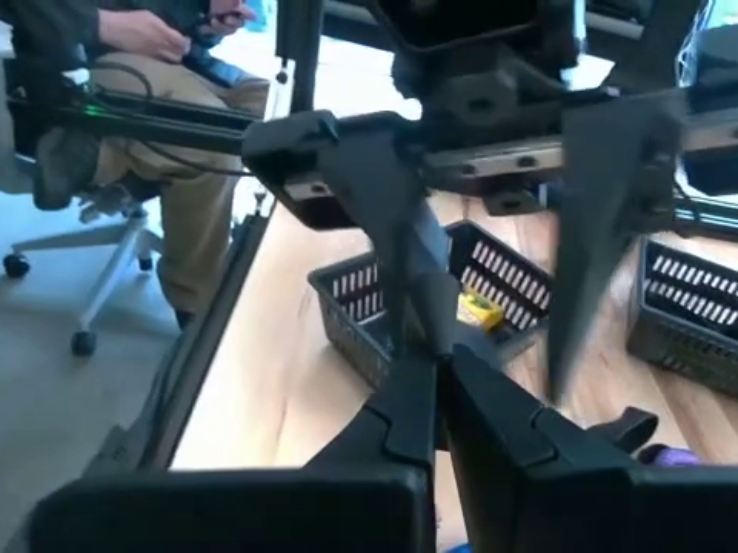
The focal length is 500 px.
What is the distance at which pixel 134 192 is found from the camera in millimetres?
1101

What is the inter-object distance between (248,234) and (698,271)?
39.0 centimetres

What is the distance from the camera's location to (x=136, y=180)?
3.513ft

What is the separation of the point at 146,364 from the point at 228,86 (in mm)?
728

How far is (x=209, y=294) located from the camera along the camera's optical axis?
36.9 centimetres

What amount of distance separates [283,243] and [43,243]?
1347mm

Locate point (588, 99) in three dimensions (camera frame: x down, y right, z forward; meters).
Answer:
(-0.054, 0.066, 0.146)

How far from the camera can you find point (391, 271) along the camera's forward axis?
154 millimetres

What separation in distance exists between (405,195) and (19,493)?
1.217 metres

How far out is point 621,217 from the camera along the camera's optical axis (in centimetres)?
14.0

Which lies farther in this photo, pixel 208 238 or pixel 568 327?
pixel 208 238

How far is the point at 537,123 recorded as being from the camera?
15.5 cm

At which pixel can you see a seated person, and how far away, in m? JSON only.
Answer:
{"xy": [196, 206], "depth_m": 1.053}

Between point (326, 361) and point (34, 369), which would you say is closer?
point (326, 361)

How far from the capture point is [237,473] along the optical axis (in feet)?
0.117

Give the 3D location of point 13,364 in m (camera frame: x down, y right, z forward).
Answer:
(0.216, -0.869, 1.264)

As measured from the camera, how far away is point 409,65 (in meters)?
0.162

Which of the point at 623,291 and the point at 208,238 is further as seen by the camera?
the point at 208,238
